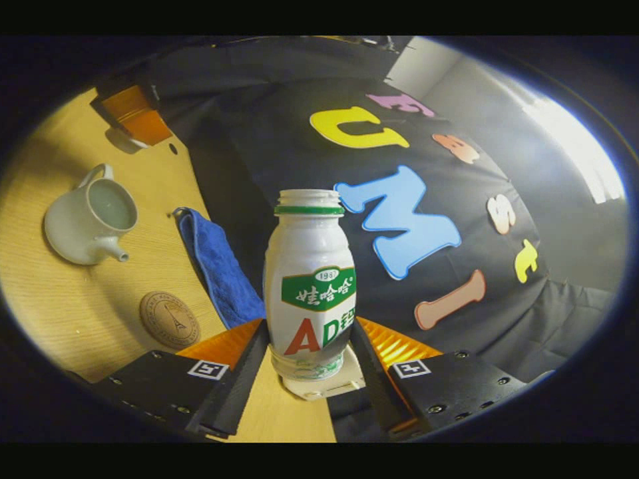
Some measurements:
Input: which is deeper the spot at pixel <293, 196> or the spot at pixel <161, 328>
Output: The spot at pixel <161, 328> lies farther out.
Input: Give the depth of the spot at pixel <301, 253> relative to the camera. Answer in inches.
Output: It's roughly 4.1 in from the lens.
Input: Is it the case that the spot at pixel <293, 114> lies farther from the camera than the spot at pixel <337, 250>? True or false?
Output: True
